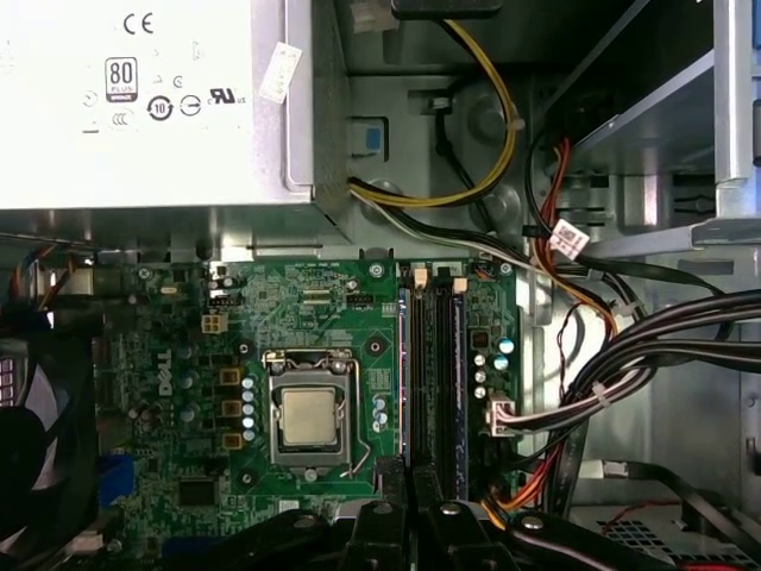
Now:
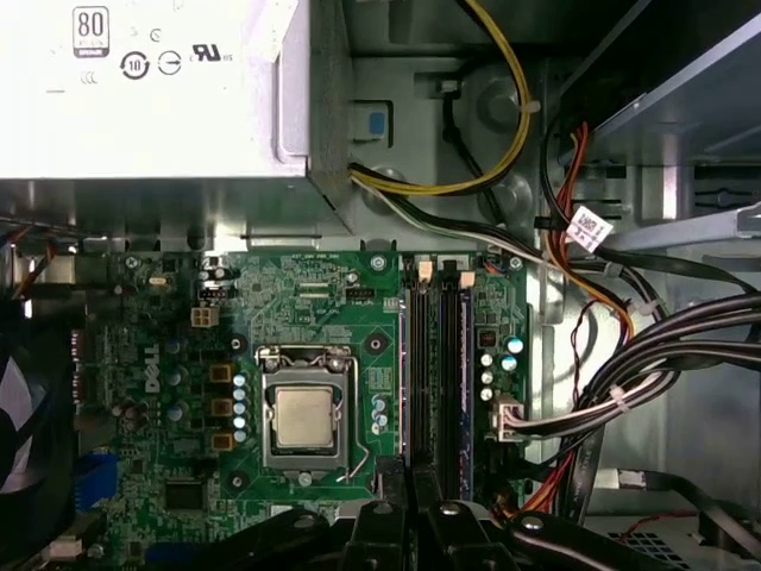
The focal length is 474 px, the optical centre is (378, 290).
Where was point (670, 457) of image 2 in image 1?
[655, 447]
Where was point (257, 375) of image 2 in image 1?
[264, 377]
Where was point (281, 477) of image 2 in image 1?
[288, 474]
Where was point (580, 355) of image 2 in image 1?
[568, 353]
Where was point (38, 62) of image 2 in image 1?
[76, 106]
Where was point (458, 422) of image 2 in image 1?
[454, 419]
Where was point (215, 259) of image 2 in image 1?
[223, 269]
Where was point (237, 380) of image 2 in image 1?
[245, 382]
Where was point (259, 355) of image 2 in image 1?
[266, 358]
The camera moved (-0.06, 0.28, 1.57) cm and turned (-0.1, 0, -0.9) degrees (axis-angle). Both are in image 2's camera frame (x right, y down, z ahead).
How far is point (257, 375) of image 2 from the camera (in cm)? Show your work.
Match in image 1: (264, 377)
Lens distortion: small
Without the rotation = (264, 377) rotated by (0.1, 0, 0.9) degrees = (263, 374)
Shift in x = 263 - 257 = 6 px, too small to triangulate
Estimated depth ≈ 25.1 cm
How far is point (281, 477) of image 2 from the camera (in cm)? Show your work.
Match in image 1: (288, 474)
Lens distortion: small
Without the rotation = (288, 474) rotated by (0.1, 0, 0.9) degrees = (285, 472)
Shift in y = 472 - 477 = -5 px, too small to triangulate
Estimated depth ≈ 25.3 cm
